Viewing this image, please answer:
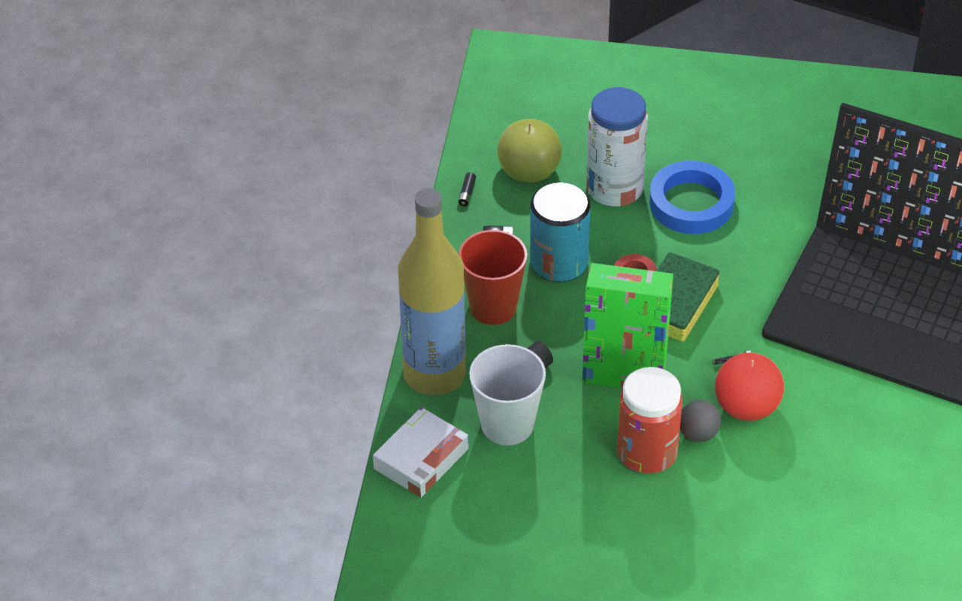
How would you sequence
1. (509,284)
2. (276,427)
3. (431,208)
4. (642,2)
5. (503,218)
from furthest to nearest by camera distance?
(642,2) > (276,427) > (503,218) > (509,284) > (431,208)

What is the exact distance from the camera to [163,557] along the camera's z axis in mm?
3479

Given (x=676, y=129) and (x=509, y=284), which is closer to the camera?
(x=509, y=284)

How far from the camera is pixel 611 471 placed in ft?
8.68

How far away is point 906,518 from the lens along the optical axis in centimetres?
259.5

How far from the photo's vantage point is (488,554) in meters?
2.57

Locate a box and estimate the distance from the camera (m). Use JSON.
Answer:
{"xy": [421, 451], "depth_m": 2.631}

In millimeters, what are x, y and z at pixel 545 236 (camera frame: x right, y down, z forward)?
(79, -79, 2786)

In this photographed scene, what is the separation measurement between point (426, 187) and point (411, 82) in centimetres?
27.8

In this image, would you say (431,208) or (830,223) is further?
(830,223)

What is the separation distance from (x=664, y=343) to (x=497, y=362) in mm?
197

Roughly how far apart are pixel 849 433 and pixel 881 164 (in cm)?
35.1

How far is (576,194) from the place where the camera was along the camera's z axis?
9.170ft

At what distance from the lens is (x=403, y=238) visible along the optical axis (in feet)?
12.88

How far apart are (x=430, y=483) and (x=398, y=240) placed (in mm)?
1342

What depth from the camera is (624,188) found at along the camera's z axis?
9.524 feet

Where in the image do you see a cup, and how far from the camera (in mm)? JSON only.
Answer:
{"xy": [493, 274], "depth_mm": 2816}

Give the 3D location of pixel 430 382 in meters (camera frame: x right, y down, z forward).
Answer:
(-0.061, 0.099, 2.706)

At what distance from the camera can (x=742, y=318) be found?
9.195ft
